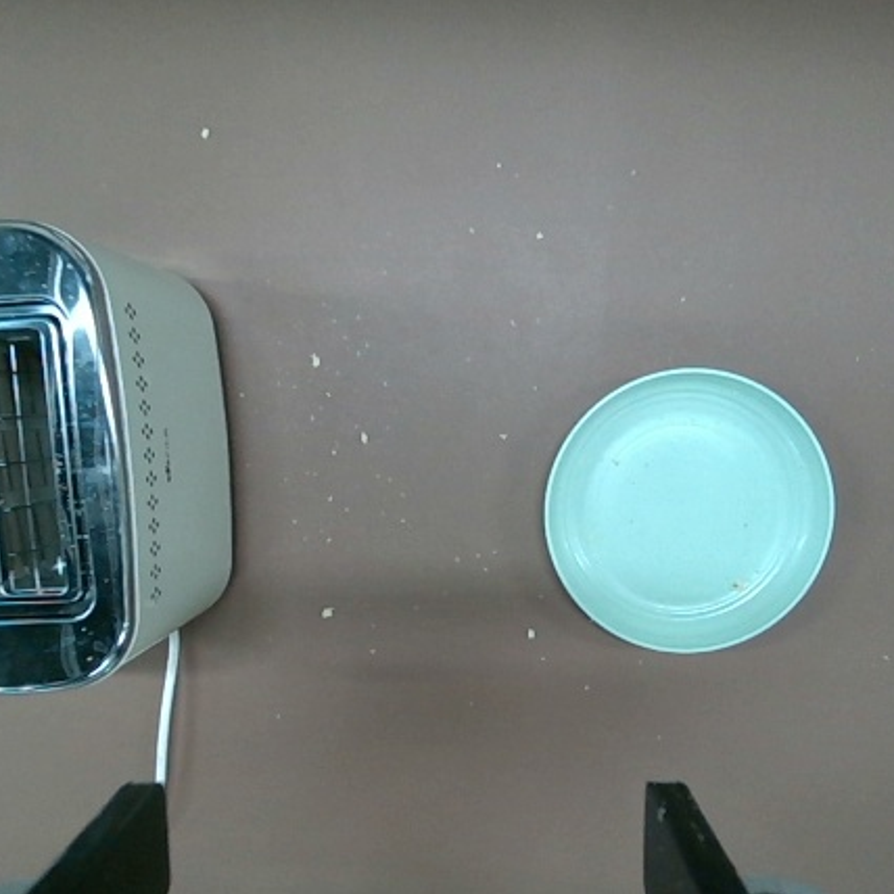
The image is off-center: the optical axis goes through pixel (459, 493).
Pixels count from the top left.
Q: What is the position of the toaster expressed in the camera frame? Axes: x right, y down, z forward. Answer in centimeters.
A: (-24.6, -6.5, 45.4)
